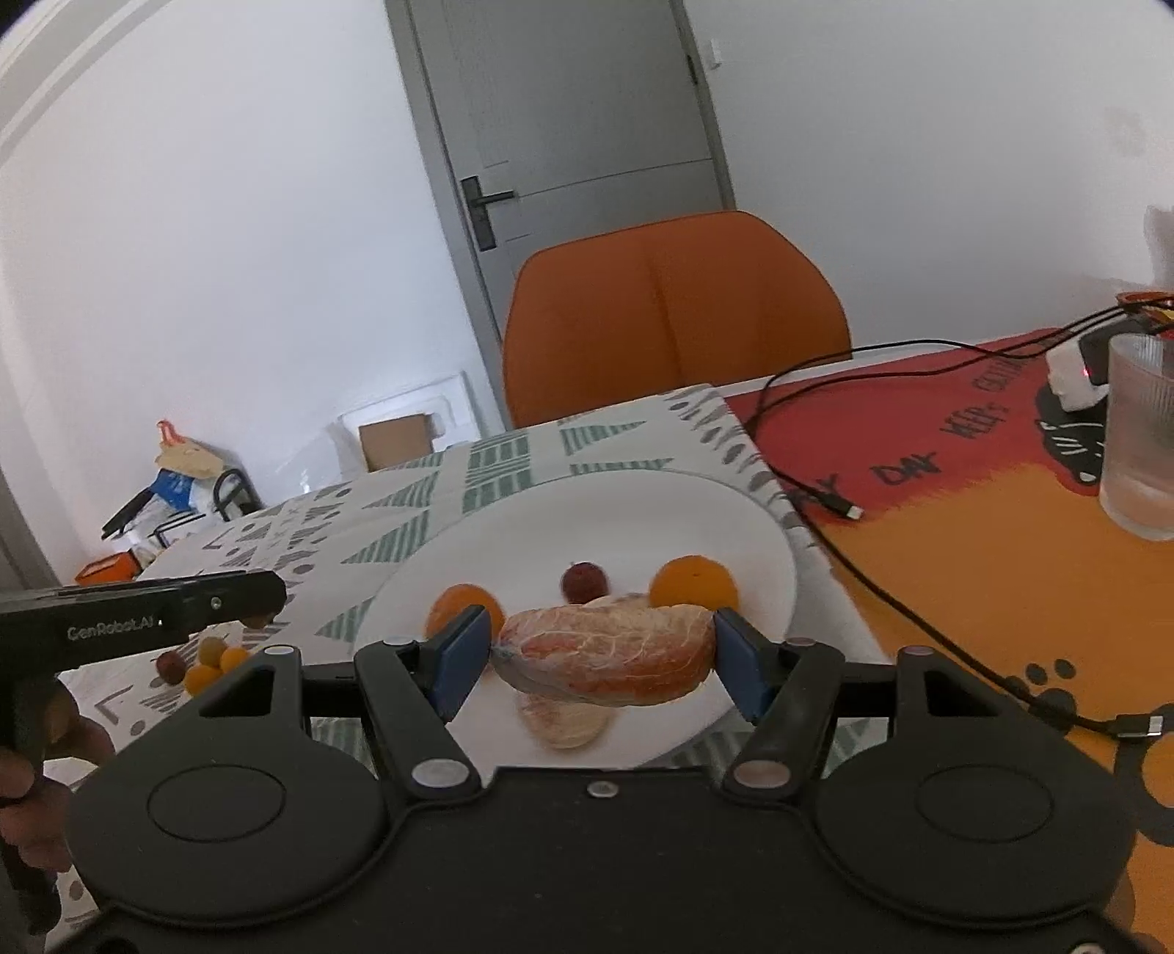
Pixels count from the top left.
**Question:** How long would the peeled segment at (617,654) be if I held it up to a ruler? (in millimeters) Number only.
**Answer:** 51

